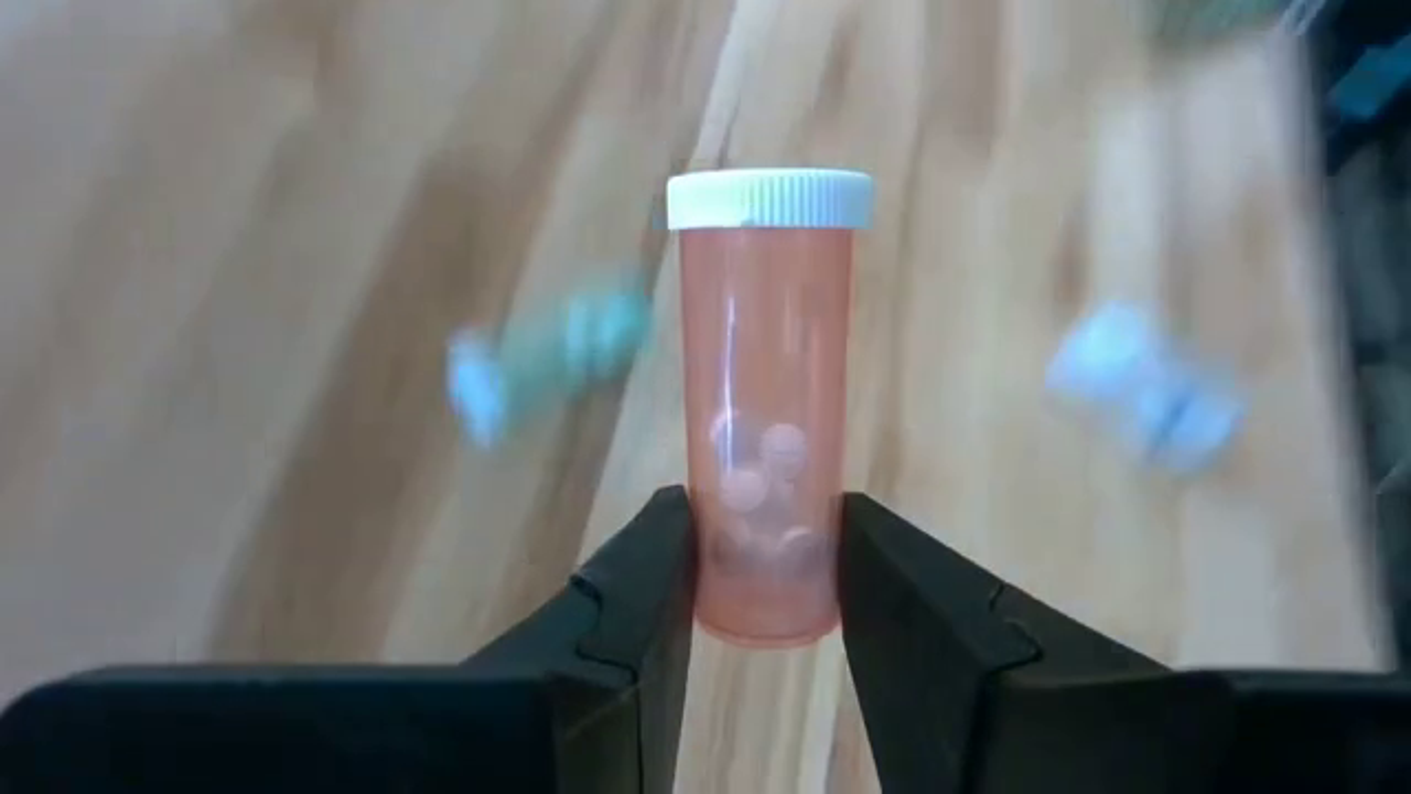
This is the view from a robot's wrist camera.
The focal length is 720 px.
<question>The orange bottle at x=768, y=420 is how far from the camera?</question>
<answer>9.2 cm</answer>
<question>For this image, determine the depth of the white cap at x=770, y=199.</question>
<answer>8.6 cm</answer>
<question>What size is the white cap at x=770, y=199 along its longest edge?</question>
<answer>2.6 cm</answer>
